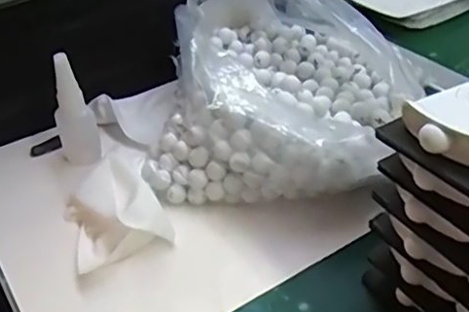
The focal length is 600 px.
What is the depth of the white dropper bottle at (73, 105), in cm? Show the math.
Edge pixels: (56, 53), (88, 165)
Real span ~ 9.9 cm
Span in the image = sqrt((88 - 56)**2 + (165 - 53)**2) = 116 px
Depth = focal length * real span / span in the image = 600 * 9.9 / 116 = 51.2 cm
